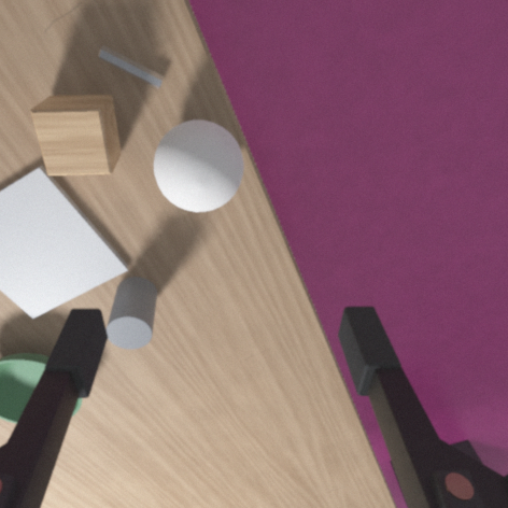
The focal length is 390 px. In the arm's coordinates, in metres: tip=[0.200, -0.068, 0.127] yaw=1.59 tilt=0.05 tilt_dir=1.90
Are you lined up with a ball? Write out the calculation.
Ball: pixel (198, 166)
Going straight down, the gripper lands at: (209, 163)
Offset right in the image ≈ -0.007 m
Offset up in the image ≈ -0.001 m
Image right, in the arm's axes = (cos(yaw), sin(yaw)) = (cos(1.59), sin(1.59)) = (-0.019, 1.000)
Image up, in the arm's axes = (-sin(yaw), cos(yaw)) = (-1.000, -0.019)
Move = offset right × image right + offset up × image up = -0.007 × (-0.019, 1.000) + (-0.001) × (-1.000, -0.019) = (0.001, -0.007) m
Target = tip + move = (0.200, -0.068) + (0.001, -0.007) = (0.201, -0.075) m
Distance to move = √(0.001² + (-0.007)²) = 0.007 m
Lined up (within 0.02 m)? 0.007 < 0.02, so yes
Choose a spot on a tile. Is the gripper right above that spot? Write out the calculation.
Tile: pixel (33, 243)
Going straight down, the gripper lands at: (209, 163)
Offset right in the image ≈ -0.136 m
Offset up in the image ≈ -0.077 m
Image right, in the arm's axes = (cos(yaw), sin(yaw)) = (cos(1.59), sin(1.59)) = (-0.019, 1.000)
Image up, in the arm's axes = (-sin(yaw), cos(yaw)) = (-1.000, -0.019)
Move = offset right × image right + offset up × image up = -0.136 × (-0.019, 1.000) + (-0.077) × (-1.000, -0.019) = (0.080, -0.135) m
Target = tip + move = (0.200, -0.068) + (0.080, -0.135) = (0.280, -0.203) m
Distance to move = √(0.080² + (-0.135)²) = 0.157 m
Lined up (within 0.02 m)? 0.157 ≥ 0.02, so no
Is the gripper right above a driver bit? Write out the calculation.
Driver bit: pixel (130, 67)
Going straight down, the gripper lands at: (209, 163)
Offset right in the image ≈ -0.045 m
Offset up in the image ≈ 0.044 m
Image right, in the arm's axes = (cos(yaw), sin(yaw)) = (cos(1.59), sin(1.59)) = (-0.019, 1.000)
Image up, in the arm's axes = (-sin(yaw), cos(yaw)) = (-1.000, -0.019)
Move = offset right × image right + offset up × image up = -0.045 × (-0.019, 1.000) + 0.044 × (-1.000, -0.019) = (-0.043, -0.046) m
Target = tip + move = (0.200, -0.068) + (-0.043, -0.046) = (0.157, -0.114) m
Distance to move = √((-0.043)² + (-0.046)²) = 0.063 m
Lined up (within 0.02 m)? 0.063 ≥ 0.02, so no
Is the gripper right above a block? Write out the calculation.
Block: pixel (78, 133)
Going straight down, the gripper lands at: (209, 163)
Offset right in the image ≈ -0.075 m
Offset up in the image ≈ 0.014 m
Image right, in the arm's axes = (cos(yaw), sin(yaw)) = (cos(1.59), sin(1.59)) = (-0.019, 1.000)
Image up, in the arm's axes = (-sin(yaw), cos(yaw)) = (-1.000, -0.019)
Move = offset right × image right + offset up × image up = -0.075 × (-0.019, 1.000) + 0.014 × (-1.000, -0.019) = (-0.013, -0.075) m
Target = tip + move = (0.200, -0.068) + (-0.013, -0.075) = (0.187, -0.143) m
Distance to move = √((-0.013)² + (-0.075)²) = 0.076 m
Lined up (within 0.02 m)? 0.076 ≥ 0.02, so no
